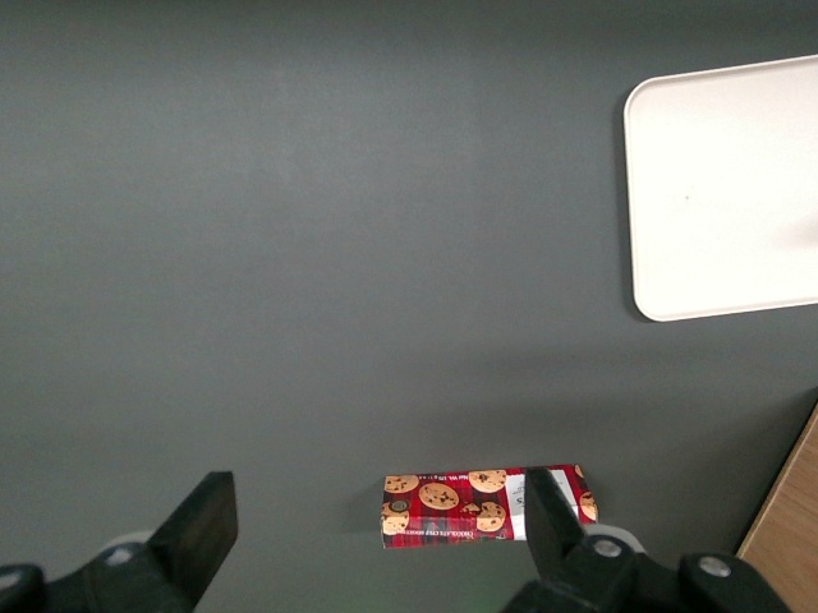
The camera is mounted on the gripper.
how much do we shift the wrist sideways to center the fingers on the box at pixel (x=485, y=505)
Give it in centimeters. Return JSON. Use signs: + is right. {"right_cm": 9.7}
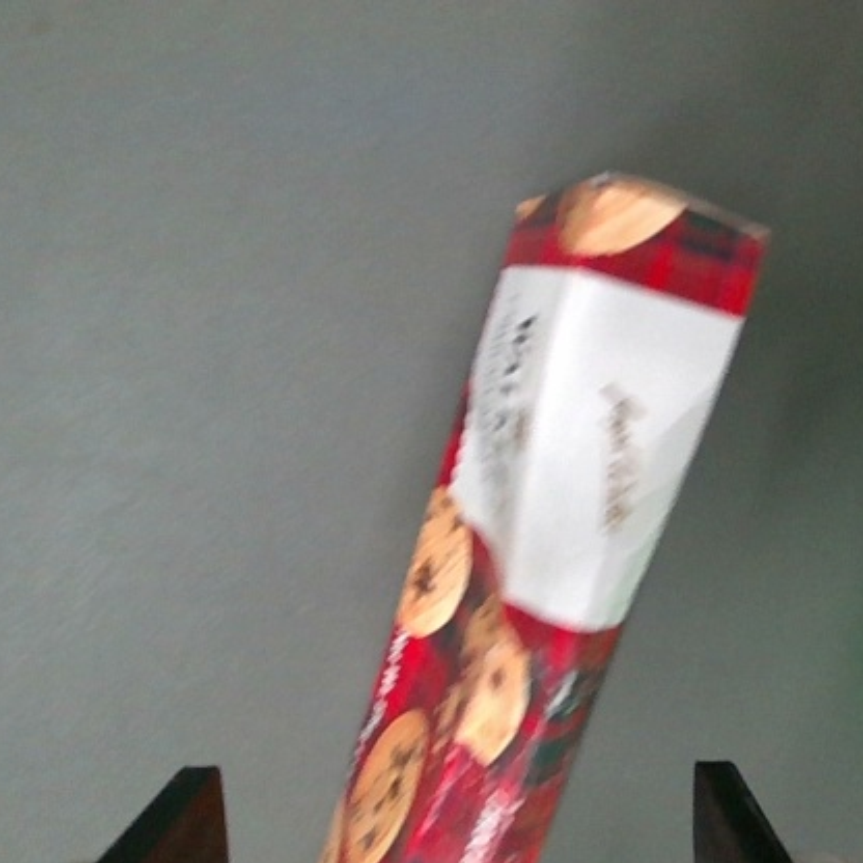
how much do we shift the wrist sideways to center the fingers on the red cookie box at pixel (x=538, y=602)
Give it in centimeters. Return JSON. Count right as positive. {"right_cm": 1.8}
